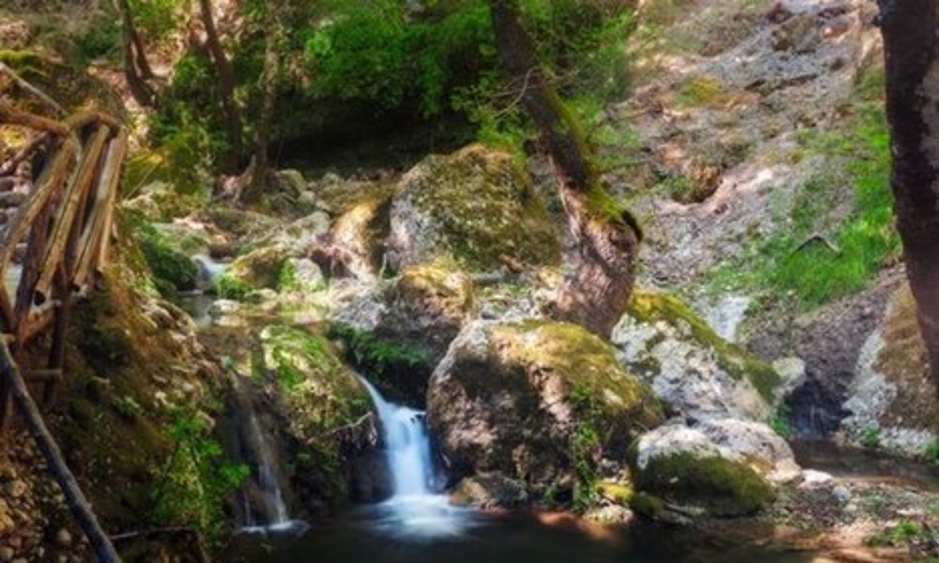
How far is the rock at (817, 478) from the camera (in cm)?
864.1
